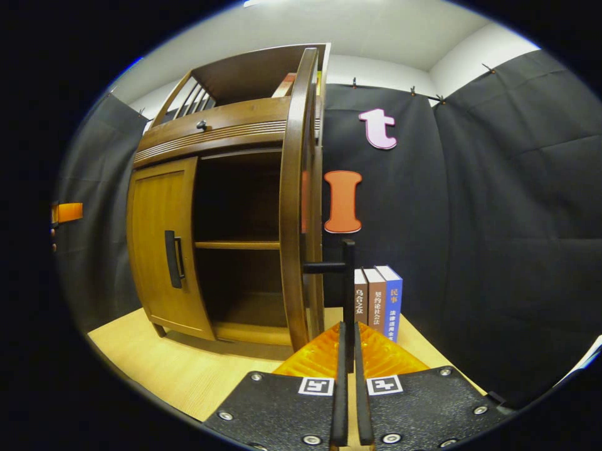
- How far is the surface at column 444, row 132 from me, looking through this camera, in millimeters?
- 857 mm
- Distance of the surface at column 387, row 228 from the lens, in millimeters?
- 927 mm
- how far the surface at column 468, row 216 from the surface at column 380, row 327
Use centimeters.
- 77.7 cm
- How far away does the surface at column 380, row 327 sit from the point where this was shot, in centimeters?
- 42.0 cm
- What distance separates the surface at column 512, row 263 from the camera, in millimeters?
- 434 mm
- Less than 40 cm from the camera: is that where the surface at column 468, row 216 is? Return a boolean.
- False
